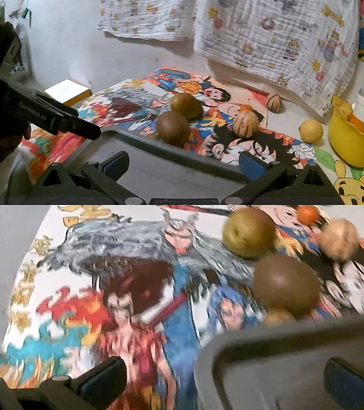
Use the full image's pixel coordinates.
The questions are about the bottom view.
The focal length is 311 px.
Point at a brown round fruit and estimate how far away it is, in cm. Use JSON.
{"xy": [288, 285], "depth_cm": 25.8}
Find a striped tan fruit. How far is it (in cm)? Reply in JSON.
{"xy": [339, 240], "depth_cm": 35.6}
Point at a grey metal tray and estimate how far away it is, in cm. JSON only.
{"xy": [290, 362], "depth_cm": 23.1}
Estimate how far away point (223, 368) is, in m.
0.206
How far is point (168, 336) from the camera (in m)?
0.232
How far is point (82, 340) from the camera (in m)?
0.202
